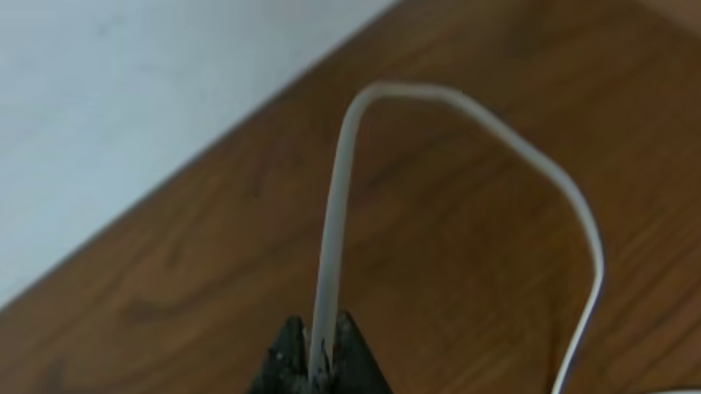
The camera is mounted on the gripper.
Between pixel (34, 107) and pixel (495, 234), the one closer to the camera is pixel (34, 107).
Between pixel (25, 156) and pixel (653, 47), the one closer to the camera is pixel (25, 156).
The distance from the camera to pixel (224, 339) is 33.5 cm.
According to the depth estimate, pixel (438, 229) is 33.7 cm from the camera.
